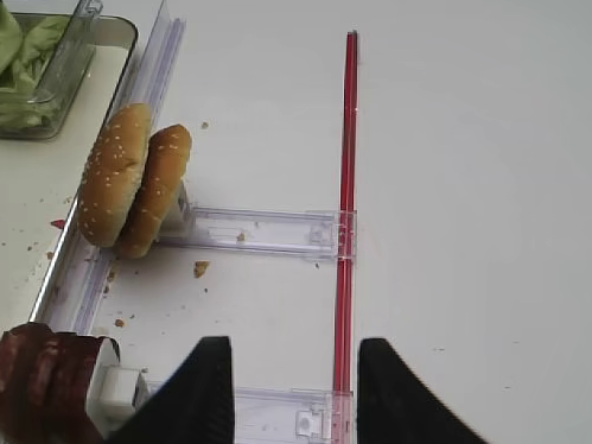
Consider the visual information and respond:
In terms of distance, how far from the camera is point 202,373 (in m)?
0.099

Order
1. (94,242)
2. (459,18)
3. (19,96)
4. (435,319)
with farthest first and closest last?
1. (459,18)
2. (19,96)
3. (435,319)
4. (94,242)

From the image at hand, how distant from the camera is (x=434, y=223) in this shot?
416 millimetres

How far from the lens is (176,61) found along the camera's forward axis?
1.707 ft

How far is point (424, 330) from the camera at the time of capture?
0.367m

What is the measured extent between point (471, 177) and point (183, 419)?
1.284ft

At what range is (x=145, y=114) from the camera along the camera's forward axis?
0.345m

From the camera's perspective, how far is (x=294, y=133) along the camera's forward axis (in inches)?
18.44

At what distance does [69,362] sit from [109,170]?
105 mm

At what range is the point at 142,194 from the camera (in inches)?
13.18

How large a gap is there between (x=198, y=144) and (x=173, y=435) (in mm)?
396

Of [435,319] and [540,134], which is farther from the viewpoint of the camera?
[540,134]

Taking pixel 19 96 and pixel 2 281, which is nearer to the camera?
pixel 2 281

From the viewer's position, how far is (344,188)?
1.424 ft

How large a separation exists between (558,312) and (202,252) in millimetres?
238

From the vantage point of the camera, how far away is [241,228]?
412mm

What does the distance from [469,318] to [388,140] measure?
6.34 inches

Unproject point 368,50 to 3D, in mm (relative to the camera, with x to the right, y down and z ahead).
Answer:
(66, -157, 530)

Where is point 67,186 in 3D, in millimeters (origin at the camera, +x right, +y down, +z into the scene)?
(-170, -26, 432)

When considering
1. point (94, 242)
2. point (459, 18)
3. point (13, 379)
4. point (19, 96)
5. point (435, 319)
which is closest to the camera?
point (13, 379)

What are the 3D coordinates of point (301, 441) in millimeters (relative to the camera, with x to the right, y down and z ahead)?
(3, 123, 326)

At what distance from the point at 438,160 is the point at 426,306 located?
0.129m
